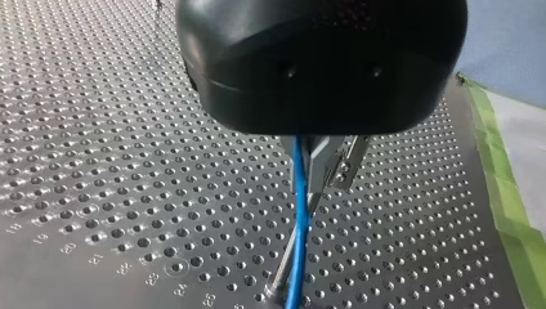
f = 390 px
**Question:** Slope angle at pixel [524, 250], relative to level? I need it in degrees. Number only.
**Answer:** 0

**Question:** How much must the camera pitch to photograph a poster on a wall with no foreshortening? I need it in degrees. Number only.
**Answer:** 34

